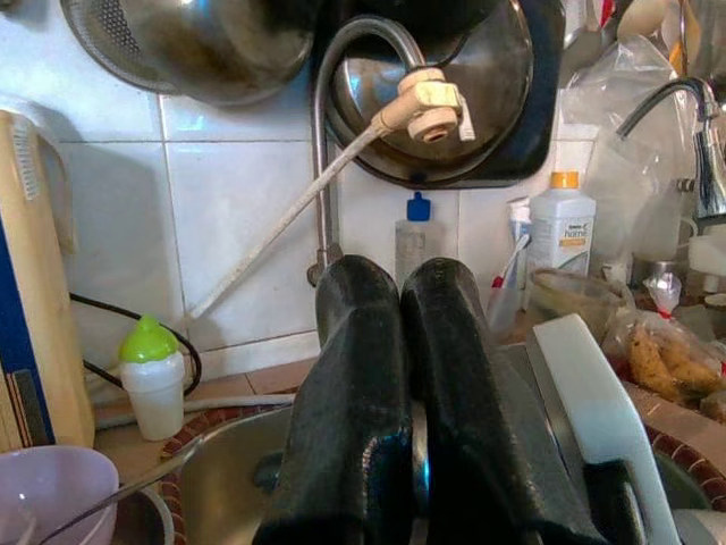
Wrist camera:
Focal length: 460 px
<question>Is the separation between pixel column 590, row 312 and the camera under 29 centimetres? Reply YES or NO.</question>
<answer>NO</answer>
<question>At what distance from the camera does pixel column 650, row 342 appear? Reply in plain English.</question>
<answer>Pixel column 650, row 342 appears at a camera distance of 51.4 centimetres.</answer>
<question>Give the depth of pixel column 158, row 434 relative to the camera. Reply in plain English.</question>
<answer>The z-distance from the camera to pixel column 158, row 434 is 42.8 centimetres.</answer>
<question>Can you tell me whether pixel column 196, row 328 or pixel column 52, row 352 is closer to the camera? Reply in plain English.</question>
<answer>For pixel column 196, row 328 versus pixel column 52, row 352, closer to the camera is pixel column 52, row 352.</answer>
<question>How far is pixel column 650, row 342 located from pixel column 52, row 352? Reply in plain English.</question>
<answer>Straight-line distance, pixel column 650, row 342 to pixel column 52, row 352: 58.2 centimetres.</answer>
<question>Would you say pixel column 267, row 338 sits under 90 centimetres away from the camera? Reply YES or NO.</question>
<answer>YES</answer>
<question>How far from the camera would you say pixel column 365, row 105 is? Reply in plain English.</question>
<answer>From where the picture was taken, pixel column 365, row 105 is about 50.9 centimetres away.</answer>
